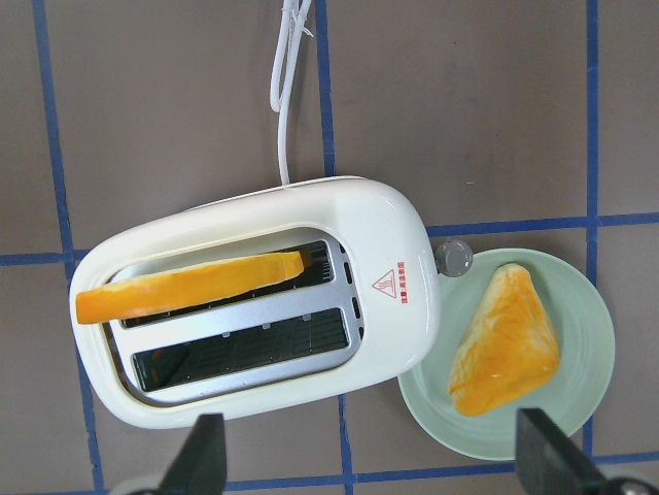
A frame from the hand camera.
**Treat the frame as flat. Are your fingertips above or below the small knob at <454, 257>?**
Below

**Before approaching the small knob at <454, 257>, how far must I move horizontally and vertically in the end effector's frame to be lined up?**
7 cm right and 4 cm up

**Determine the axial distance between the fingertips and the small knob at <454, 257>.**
15 cm

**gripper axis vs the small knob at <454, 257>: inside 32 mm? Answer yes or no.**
No

